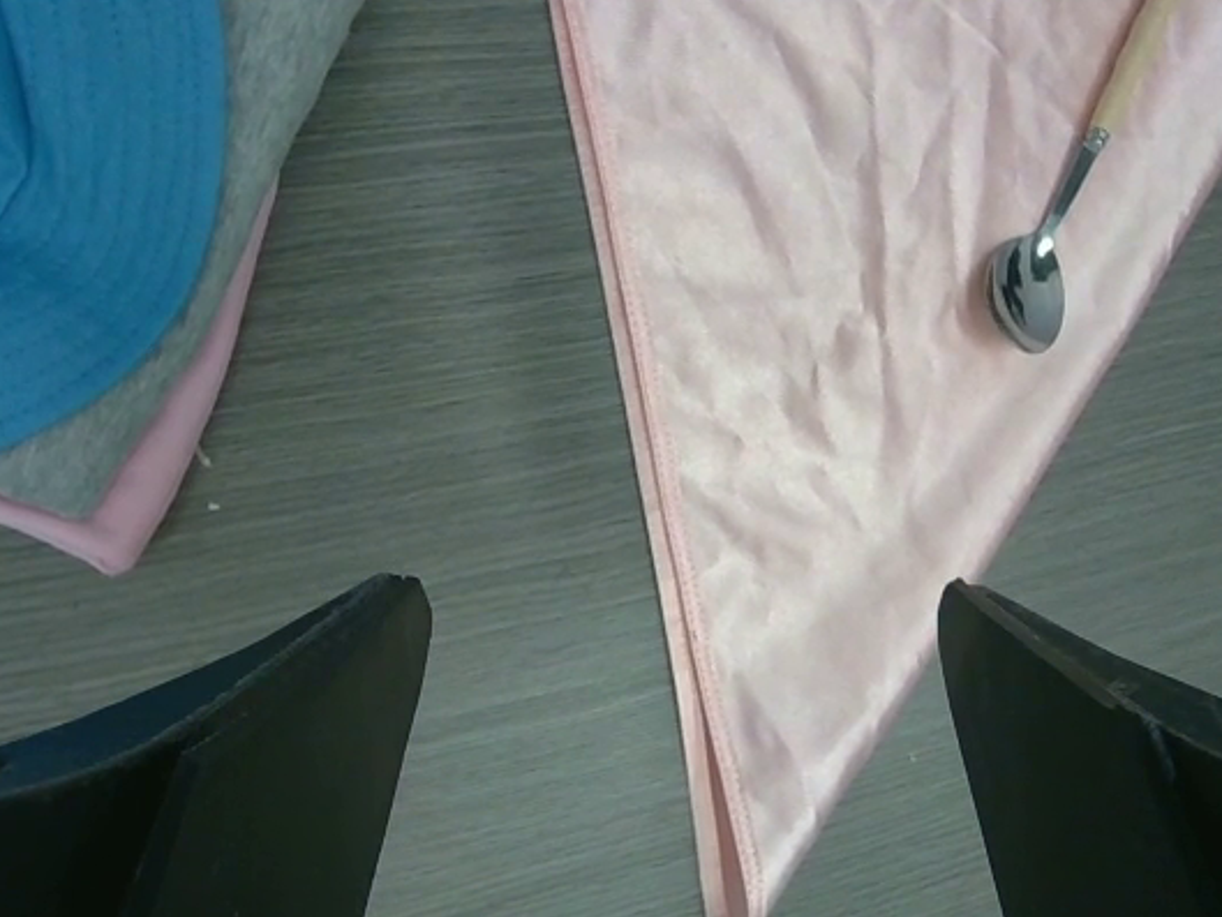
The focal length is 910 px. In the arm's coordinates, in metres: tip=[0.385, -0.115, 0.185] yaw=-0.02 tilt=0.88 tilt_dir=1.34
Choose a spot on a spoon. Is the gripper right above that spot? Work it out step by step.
Spoon: at (1029, 292)
Where the gripper would land: (566, 529)
Gap right in the picture: about 0.175 m
Gap up in the picture: about 0.089 m
Picture right, in the arm's axes = (cos(yaw), sin(yaw)) = (cos(-0.02), sin(-0.02)) = (1.000, -0.020)
Picture up, in the arm's axes = (-sin(yaw), cos(yaw)) = (0.020, 1.000)
Move = gap right * picture right + gap up * picture up = 0.175 * (1.000, -0.020) + 0.089 * (0.020, 1.000) = (0.177, 0.085) m
Target = tip + move = (0.385, -0.115) + (0.177, 0.085) = (0.562, -0.030) m
Distance to move = sqrt(0.177^2 + 0.085^2) = 0.196 m
Lined up (within 0.02 m)? 0.196 >= 0.02, so no
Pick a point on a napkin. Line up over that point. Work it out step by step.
Napkin: at (816, 370)
Where the gripper would land: (566, 529)
Gap right in the picture: about 0.091 m
Gap up in the picture: about 0.057 m
Picture right, in the arm's axes = (cos(yaw), sin(yaw)) = (cos(-0.02), sin(-0.02)) = (1.000, -0.020)
Picture up, in the arm's axes = (-sin(yaw), cos(yaw)) = (0.020, 1.000)
Move = gap right * picture right + gap up * picture up = 0.091 * (1.000, -0.020) + 0.057 * (0.020, 1.000) = (0.092, 0.055) m
Target = tip + move = (0.385, -0.115) + (0.092, 0.055) = (0.477, -0.060) m
Distance to move = sqrt(0.092^2 + 0.055^2) = 0.107 m
Lined up already (within 0.02 m)? 0.107 >= 0.02, so no
